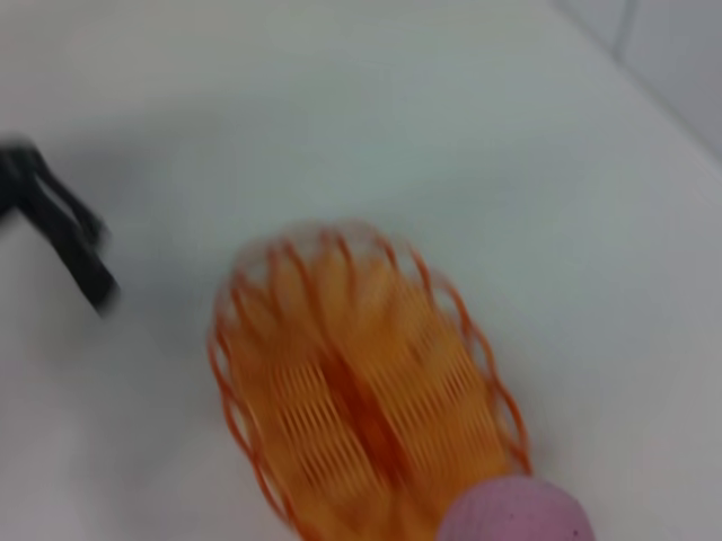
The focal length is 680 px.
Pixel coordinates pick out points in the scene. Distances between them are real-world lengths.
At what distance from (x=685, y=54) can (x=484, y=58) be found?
0.467 ft

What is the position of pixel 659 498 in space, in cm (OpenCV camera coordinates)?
(13.9, 10.9, 33.0)

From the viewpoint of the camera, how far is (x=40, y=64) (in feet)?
1.740

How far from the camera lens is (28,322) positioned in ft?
1.294

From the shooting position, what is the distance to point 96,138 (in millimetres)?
484

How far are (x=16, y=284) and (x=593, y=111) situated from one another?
15.74 inches

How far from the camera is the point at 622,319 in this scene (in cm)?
39.1

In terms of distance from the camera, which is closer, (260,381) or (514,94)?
(260,381)

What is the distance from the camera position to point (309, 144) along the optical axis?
47.8 cm

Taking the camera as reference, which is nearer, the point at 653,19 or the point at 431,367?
the point at 431,367

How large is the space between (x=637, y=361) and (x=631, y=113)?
20.5 cm

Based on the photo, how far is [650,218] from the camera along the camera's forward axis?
43.5 cm

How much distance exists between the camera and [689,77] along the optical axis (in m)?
0.463

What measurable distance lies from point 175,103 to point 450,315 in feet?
0.871

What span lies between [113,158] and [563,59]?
340 millimetres

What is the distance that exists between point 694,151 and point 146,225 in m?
0.368

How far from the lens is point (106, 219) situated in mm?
440

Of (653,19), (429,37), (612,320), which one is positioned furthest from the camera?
(429,37)

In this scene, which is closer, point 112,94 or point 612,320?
point 612,320

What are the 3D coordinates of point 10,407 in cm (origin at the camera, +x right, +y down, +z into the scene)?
(-18.8, 7.1, 36.3)

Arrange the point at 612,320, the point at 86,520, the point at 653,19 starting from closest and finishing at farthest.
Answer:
the point at 86,520
the point at 612,320
the point at 653,19

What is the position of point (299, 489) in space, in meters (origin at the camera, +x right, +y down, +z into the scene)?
(-0.032, 0.101, 0.317)

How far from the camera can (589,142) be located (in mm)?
475
